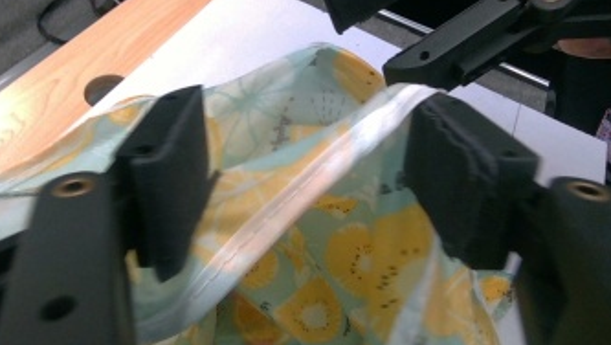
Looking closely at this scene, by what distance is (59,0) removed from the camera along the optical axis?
128.4cm

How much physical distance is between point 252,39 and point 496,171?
428 millimetres

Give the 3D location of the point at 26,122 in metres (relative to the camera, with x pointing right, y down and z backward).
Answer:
(-0.273, -0.049, -0.369)

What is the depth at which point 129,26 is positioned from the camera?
46.1 cm

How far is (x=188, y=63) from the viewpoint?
423mm

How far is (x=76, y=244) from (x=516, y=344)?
0.370 meters

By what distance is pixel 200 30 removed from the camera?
45.5cm

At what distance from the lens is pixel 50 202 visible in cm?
7.0

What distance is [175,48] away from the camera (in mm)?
432

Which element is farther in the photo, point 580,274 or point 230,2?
point 230,2

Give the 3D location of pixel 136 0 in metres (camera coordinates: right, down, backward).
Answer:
(-0.216, -0.219, -0.486)

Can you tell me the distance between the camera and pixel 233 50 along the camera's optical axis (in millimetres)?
447

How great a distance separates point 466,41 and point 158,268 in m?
0.141

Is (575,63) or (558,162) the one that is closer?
(558,162)

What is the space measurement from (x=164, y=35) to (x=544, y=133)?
46.0 centimetres

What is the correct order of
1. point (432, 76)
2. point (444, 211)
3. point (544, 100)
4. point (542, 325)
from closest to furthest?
point (542, 325), point (444, 211), point (432, 76), point (544, 100)

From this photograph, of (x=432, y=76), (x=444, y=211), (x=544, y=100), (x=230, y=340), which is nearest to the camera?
(x=444, y=211)

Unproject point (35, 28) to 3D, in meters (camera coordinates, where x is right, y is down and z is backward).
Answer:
(-0.868, -0.464, -1.203)

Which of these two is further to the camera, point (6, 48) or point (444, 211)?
point (6, 48)

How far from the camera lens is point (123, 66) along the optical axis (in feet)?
1.404

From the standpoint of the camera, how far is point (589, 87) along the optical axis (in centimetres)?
91.1

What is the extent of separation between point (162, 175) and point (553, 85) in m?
1.106

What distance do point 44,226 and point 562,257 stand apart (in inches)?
3.37
